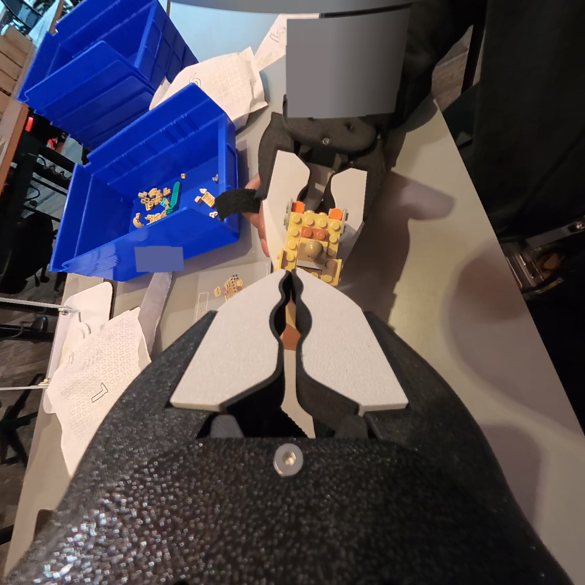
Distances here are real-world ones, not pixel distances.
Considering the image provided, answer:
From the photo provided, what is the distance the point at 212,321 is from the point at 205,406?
0.034m

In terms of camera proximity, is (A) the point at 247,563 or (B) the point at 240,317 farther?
(B) the point at 240,317

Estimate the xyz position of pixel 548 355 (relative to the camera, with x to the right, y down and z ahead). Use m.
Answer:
(0.202, 0.050, 0.194)

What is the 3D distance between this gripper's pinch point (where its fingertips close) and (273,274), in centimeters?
2.7

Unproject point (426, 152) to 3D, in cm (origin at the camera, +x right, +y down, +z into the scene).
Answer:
(15.2, -16.0, 27.9)

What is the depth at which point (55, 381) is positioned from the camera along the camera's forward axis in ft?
1.218

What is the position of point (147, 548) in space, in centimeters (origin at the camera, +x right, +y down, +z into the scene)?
(-2.3, 4.0, 3.8)

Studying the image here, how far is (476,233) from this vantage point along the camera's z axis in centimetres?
23.7

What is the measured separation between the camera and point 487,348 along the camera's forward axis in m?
0.211

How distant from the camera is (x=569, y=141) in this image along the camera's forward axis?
15.5 centimetres

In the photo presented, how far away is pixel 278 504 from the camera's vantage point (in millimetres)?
43

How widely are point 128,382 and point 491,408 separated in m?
0.414

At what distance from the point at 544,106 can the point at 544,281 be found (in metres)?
0.137

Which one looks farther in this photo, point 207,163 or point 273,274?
point 207,163

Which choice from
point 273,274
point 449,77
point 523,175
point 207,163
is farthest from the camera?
point 449,77

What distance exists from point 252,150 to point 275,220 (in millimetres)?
306

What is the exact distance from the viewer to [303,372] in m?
0.071

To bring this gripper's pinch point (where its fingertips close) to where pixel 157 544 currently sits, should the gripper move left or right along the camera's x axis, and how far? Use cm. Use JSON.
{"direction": "left", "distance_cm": 2.1}

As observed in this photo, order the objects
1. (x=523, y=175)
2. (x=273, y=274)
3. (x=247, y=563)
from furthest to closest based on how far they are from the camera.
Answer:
(x=523, y=175), (x=273, y=274), (x=247, y=563)

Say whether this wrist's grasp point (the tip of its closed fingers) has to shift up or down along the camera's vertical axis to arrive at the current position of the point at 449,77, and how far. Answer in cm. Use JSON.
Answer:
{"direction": "up", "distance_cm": 101.4}

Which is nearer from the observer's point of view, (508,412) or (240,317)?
(240,317)

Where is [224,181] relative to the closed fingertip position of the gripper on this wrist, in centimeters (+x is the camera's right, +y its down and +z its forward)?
(-9.2, -14.0, 19.1)

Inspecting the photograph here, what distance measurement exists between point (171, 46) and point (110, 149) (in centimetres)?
32.0

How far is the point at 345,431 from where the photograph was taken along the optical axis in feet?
0.187

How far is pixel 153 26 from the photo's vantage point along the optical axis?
19.36 inches

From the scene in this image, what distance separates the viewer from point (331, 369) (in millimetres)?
72

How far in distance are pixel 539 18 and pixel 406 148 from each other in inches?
5.49
